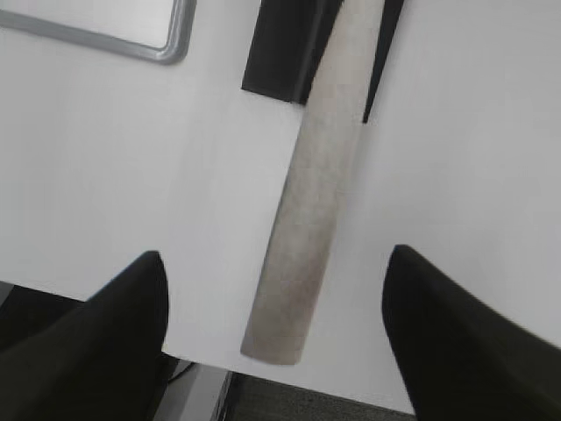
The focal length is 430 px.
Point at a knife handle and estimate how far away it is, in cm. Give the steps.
Location: (311, 211)
Edge pixels: (288, 171), (347, 187)
Apparent size = √((347 − 288)² + (187 − 171)²) = 61 px
Actual size ≈ 1.8 cm
Distance from the camera = focal length × actual size / apparent size = 430 × 1.8 / 61 = 12.7 cm
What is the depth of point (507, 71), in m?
0.258
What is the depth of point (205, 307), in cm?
28.8
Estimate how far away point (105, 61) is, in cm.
25.3
